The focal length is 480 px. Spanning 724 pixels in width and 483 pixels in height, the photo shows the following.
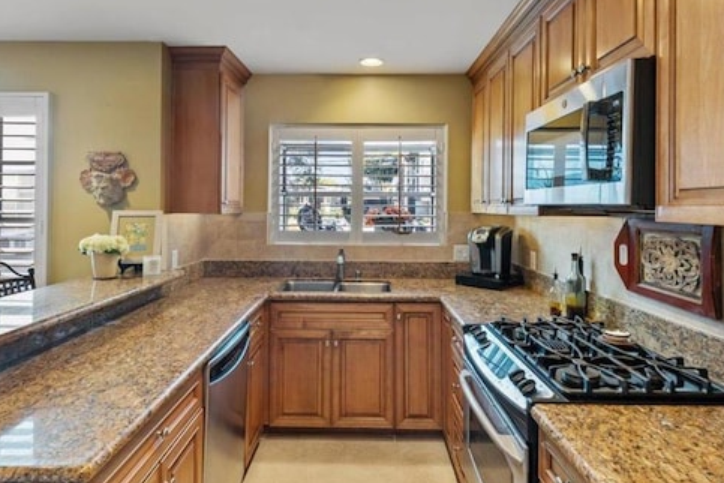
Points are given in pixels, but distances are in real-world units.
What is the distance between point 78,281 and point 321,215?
65.7 inches

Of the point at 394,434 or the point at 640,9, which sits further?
the point at 394,434

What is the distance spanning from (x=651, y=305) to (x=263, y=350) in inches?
80.5

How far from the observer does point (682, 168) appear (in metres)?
1.21

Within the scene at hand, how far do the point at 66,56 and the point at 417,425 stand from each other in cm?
312

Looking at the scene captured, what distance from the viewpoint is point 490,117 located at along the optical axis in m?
3.00

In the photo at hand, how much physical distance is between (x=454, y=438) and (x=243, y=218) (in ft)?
6.93

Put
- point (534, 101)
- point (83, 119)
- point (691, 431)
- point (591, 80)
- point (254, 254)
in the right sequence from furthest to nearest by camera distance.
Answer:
1. point (254, 254)
2. point (83, 119)
3. point (534, 101)
4. point (591, 80)
5. point (691, 431)

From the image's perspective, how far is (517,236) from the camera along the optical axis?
133 inches

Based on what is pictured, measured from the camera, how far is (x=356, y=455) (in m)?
2.86

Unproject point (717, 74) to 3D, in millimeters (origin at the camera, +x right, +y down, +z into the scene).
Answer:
(811, -383, 1076)

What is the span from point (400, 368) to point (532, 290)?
0.97 metres

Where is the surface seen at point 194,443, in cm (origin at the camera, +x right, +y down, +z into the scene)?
(-61, 72, 176)

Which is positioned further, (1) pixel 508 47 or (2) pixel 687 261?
(1) pixel 508 47

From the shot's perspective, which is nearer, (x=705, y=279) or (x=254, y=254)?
(x=705, y=279)

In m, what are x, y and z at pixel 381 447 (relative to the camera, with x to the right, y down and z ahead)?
(0.11, 1.23, 2.95)

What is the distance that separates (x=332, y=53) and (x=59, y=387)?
7.82 ft

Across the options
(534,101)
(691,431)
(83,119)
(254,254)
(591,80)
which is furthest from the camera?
(254,254)

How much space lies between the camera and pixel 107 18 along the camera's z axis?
96.7 inches

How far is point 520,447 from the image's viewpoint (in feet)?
4.63

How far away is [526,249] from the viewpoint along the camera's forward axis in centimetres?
322

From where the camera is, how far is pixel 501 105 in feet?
9.12

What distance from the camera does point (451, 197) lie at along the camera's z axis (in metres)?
3.59
